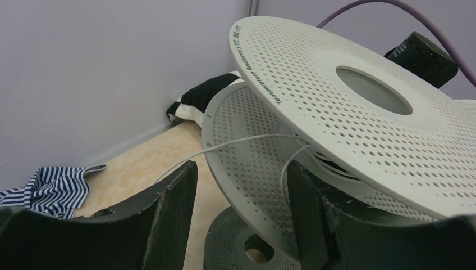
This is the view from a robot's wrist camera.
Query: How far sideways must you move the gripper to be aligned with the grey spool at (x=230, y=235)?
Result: 0.022 metres left
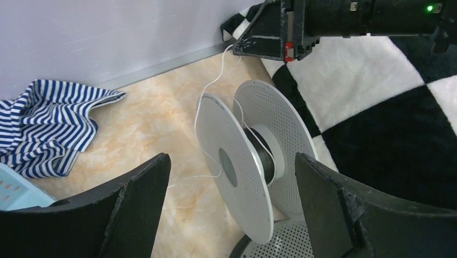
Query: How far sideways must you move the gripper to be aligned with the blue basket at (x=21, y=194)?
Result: 0.298 metres left
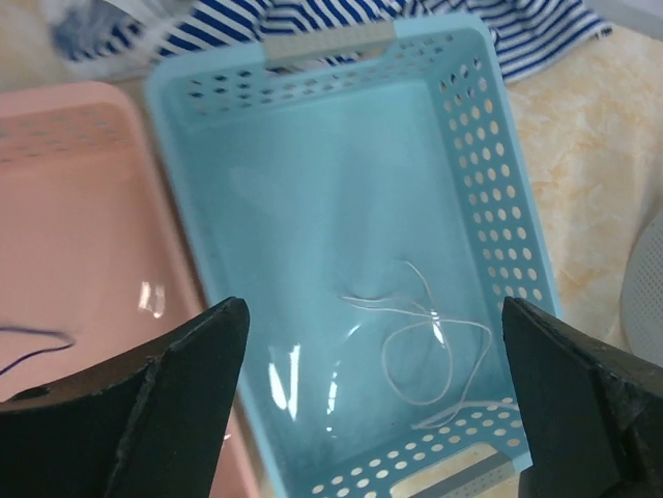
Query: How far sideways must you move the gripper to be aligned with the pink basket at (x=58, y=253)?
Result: 0.203 metres left
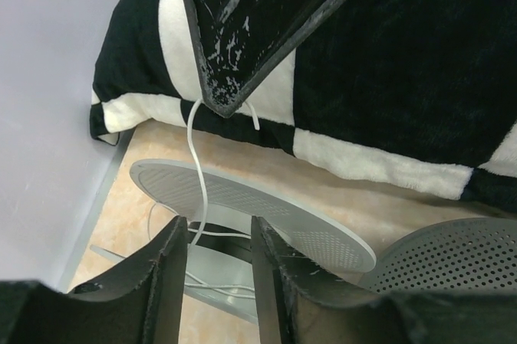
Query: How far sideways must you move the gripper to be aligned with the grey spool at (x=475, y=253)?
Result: 0.183 metres right
